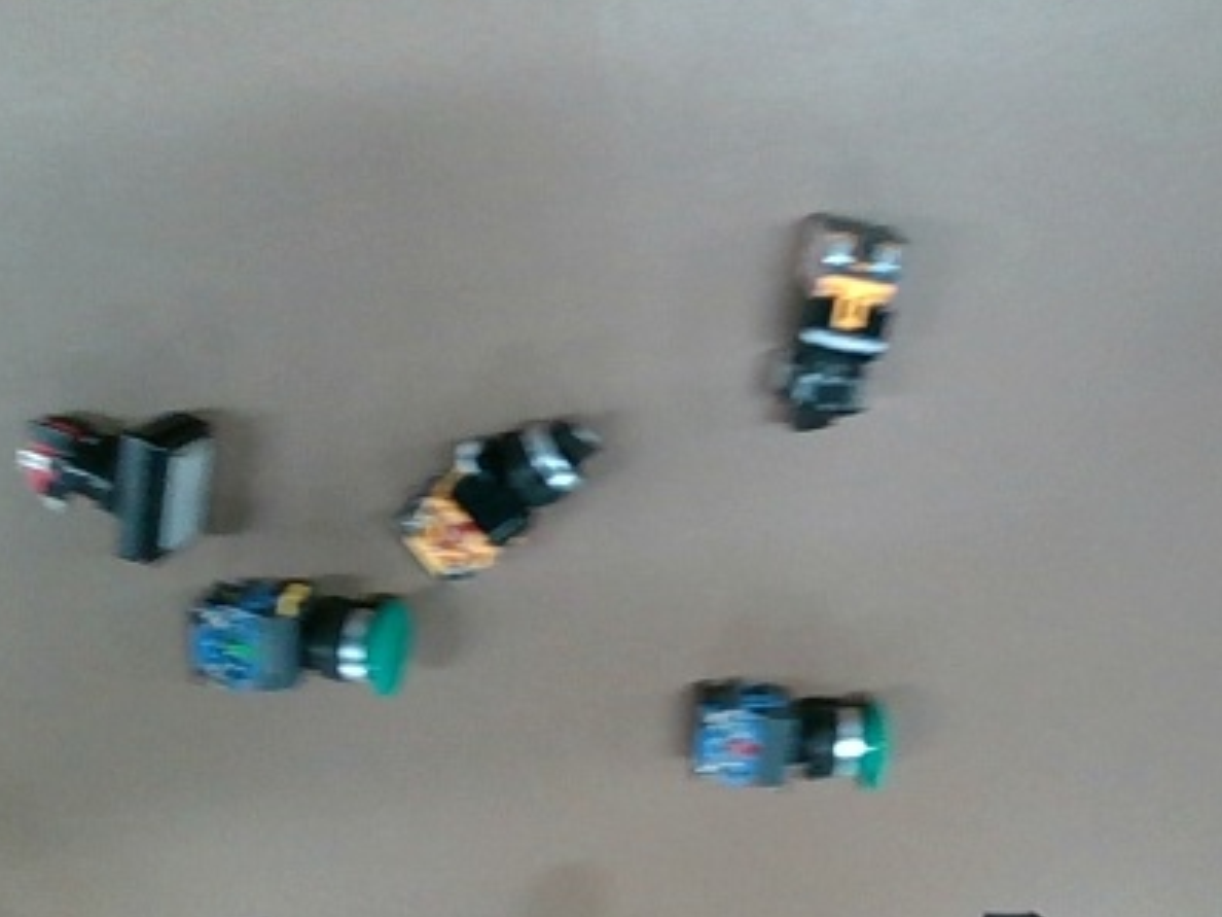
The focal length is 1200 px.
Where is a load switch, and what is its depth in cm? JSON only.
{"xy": [248, 637], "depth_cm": 45.5}
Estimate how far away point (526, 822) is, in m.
0.53
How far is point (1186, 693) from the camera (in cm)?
51.9
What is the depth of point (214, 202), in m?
0.42
